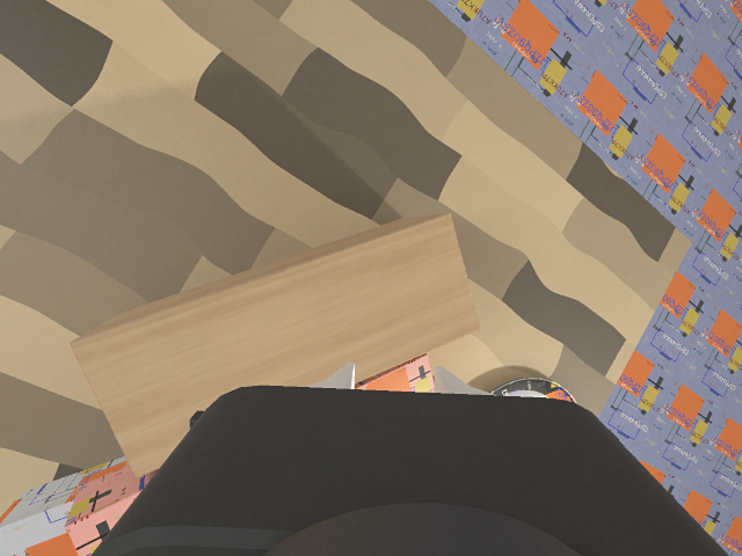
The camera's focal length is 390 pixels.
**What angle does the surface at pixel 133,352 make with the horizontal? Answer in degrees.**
0

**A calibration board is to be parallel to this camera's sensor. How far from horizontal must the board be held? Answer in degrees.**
18

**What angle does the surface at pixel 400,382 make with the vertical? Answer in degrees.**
78

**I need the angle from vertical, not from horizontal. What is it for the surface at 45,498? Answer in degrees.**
0

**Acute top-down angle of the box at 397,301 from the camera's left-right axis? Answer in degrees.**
18

